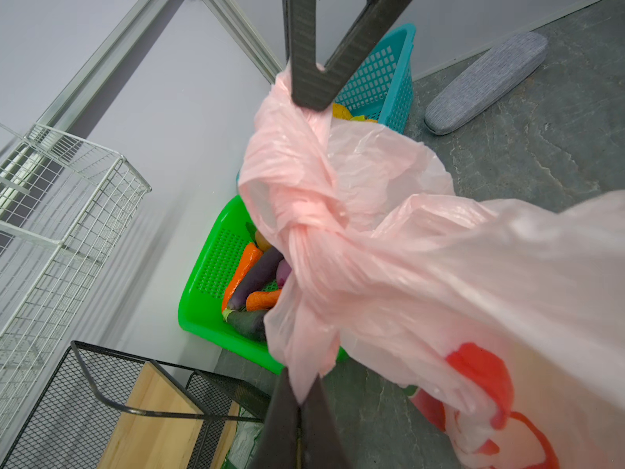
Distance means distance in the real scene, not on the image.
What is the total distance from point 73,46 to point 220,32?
29.9cm

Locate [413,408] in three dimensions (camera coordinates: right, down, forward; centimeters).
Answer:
(10.3, 16.7, 28.1)

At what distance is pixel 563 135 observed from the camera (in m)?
0.320

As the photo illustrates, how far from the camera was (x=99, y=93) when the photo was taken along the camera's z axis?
0.392m

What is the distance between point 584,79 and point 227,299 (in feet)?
1.932

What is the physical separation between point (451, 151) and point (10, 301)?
2.076 ft

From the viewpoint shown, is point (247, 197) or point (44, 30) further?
point (44, 30)

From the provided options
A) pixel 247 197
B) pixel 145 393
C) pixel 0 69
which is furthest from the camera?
pixel 0 69

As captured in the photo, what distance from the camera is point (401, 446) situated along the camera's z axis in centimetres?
27.2

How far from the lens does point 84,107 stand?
36.0 centimetres

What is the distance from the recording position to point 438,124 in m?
0.406

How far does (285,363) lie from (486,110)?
45.2 centimetres

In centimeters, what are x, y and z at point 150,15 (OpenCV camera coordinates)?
(-28.4, -35.8, 43.3)

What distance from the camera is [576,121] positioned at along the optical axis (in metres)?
0.317

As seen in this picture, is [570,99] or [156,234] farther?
[156,234]

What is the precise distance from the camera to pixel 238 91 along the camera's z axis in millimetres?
608

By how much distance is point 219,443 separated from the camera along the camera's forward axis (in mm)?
379
